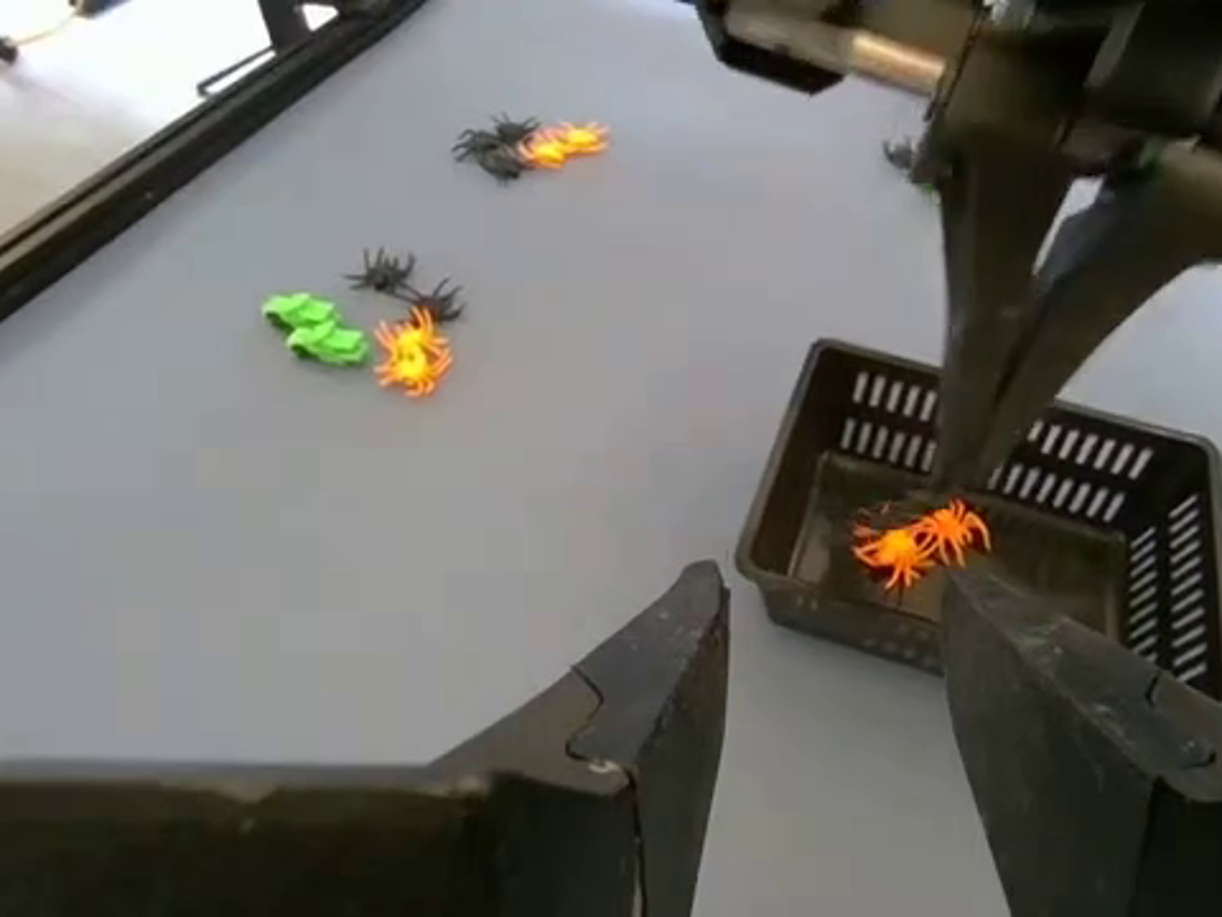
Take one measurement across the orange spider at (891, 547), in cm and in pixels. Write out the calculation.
Physical span ~ 2.6 cm
Endpoints: (872, 527), (919, 577)
Span in the image = sqrt((919 - 872)**2 + (577 - 527)**2) = 69 px
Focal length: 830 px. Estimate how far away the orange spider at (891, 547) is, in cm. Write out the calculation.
Depth = focal length * physical span / span in the image = 830 * 2.6 / 69 = 31.3 cm
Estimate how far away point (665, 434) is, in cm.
35.6
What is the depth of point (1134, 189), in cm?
15.9
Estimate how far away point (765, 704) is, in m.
0.282
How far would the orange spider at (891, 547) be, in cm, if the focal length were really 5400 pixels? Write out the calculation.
Depth = focal length * physical span / span in the image = 5400 * 2.6 / 69 = 203.5 cm
